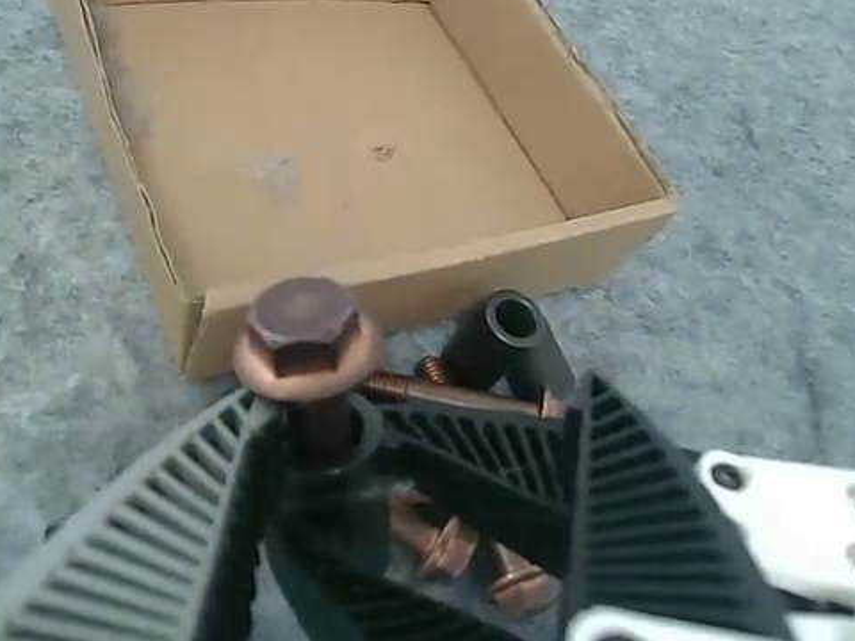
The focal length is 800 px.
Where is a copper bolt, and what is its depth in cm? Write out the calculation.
Pixel: (309, 339)
Edges: (274, 399), (372, 319)
Apparent size = √((372 − 274)² + (399 − 319)²) = 127 px
True size ≈ 1.9 cm
Distance = focal length × true size / apparent size = 800 × 1.9 / 127 = 12.0 cm
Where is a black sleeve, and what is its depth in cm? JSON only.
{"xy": [328, 449], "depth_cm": 12.4}
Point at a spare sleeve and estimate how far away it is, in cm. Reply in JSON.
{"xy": [506, 332], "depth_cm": 23.0}
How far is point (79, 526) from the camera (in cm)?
9.1
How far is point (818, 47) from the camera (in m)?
0.436
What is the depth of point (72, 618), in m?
0.079
